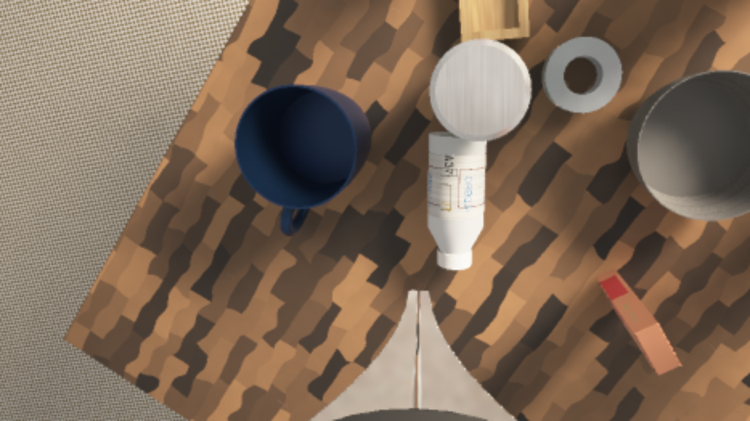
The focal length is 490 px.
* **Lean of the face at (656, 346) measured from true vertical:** 90 degrees
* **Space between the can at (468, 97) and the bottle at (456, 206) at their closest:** 5mm
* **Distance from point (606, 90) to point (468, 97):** 154mm
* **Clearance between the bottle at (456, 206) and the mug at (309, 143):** 52mm
